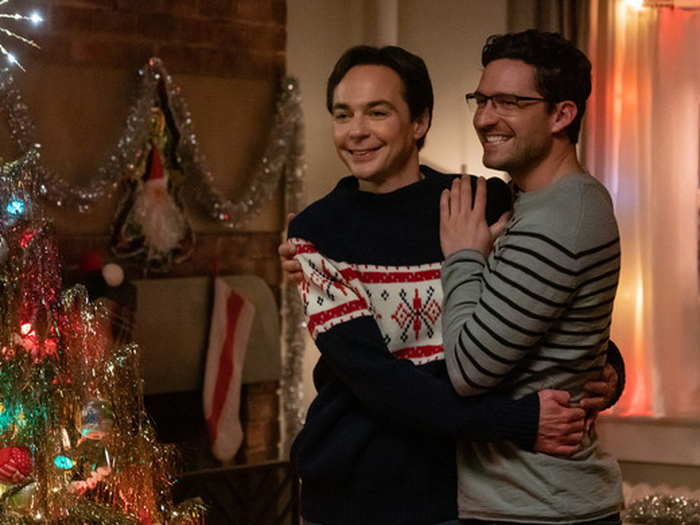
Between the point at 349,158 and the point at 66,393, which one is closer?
the point at 349,158

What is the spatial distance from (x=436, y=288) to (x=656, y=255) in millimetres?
2767

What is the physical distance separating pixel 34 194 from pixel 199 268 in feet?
5.33

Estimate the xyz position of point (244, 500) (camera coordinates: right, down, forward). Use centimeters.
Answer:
(-40, 90, 448)

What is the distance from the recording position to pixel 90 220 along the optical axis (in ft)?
13.2

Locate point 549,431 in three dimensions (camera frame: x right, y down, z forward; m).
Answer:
(0.32, 0.27, 1.91)

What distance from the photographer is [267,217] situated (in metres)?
4.67

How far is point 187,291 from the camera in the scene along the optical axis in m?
4.28

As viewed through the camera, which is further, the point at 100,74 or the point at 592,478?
the point at 100,74

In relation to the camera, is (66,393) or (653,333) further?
(653,333)

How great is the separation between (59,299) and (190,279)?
151 cm

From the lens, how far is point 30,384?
8.60 ft

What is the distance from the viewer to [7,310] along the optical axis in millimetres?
2659

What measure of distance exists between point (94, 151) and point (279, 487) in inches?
59.2

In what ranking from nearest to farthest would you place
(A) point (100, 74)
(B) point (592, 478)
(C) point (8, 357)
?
(B) point (592, 478) < (C) point (8, 357) < (A) point (100, 74)

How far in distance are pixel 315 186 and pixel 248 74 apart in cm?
54

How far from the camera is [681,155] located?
4596 millimetres

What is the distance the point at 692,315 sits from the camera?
4.60 m

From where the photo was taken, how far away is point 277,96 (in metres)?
4.65

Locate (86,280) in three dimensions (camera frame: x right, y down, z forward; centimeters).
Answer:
(-88, 6, 395)

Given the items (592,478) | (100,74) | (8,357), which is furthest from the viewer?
(100,74)

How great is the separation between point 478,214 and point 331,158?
9.56 feet

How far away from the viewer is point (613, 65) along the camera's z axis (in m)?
4.62
